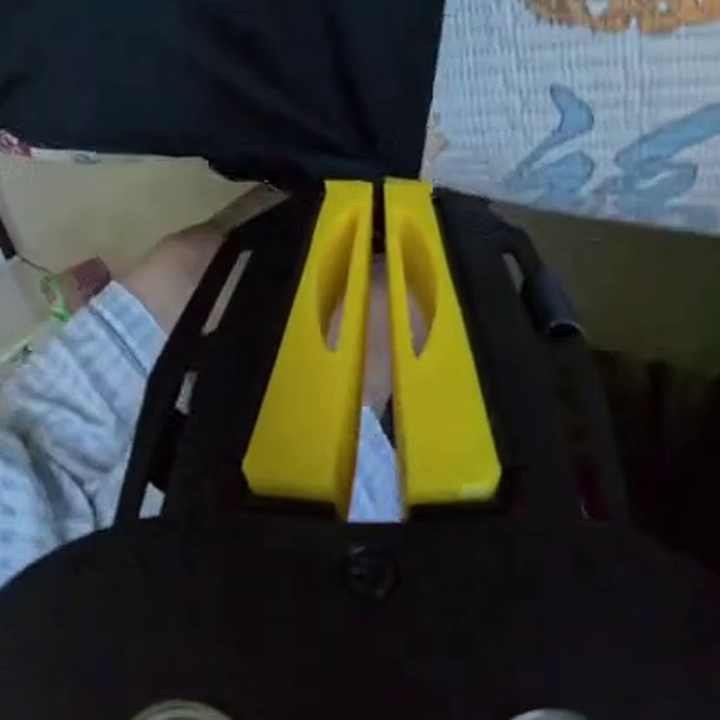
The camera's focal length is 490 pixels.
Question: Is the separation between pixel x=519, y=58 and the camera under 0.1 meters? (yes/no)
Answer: No

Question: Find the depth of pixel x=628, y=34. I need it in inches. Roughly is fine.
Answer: 8 inches

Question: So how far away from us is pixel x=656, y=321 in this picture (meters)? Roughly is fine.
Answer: 0.86 meters

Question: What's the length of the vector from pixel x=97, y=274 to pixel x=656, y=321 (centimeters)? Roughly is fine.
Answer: 205 centimeters

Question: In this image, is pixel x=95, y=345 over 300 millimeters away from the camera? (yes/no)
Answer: Yes

